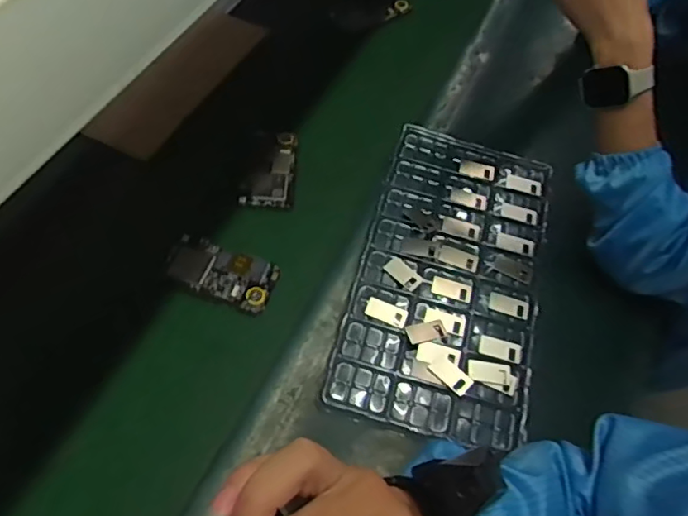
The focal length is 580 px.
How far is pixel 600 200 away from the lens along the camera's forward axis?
0.60 m

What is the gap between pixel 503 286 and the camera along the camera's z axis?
653mm

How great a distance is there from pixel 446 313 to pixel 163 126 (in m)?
0.44

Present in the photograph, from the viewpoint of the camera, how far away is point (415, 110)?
3.155ft

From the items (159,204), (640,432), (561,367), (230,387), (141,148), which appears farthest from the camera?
(561,367)

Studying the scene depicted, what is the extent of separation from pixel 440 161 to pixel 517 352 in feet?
0.88

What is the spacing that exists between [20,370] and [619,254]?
640mm

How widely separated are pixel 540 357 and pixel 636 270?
29.2 cm

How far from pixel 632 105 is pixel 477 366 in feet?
0.97

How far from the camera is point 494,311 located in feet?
2.09

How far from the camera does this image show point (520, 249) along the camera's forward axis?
0.68 m

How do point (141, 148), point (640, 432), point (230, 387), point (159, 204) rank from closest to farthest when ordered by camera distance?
point (640, 432), point (230, 387), point (159, 204), point (141, 148)

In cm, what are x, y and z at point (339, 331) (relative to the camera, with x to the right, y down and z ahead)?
(-0.5, 7.6, 60.6)

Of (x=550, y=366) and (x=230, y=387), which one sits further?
(x=550, y=366)

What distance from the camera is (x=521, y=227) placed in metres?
0.69

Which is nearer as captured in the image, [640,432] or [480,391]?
[640,432]

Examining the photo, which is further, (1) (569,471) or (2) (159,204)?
(2) (159,204)

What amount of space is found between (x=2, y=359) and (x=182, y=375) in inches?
7.42

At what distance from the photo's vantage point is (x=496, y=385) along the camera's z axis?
1.945 ft

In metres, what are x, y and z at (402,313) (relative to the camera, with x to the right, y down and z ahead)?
(0.062, 0.060, 0.621)

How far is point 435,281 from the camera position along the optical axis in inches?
25.41

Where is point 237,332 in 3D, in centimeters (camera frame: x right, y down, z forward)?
(-11.1, 7.7, 60.5)

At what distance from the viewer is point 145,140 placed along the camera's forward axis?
2.466 feet
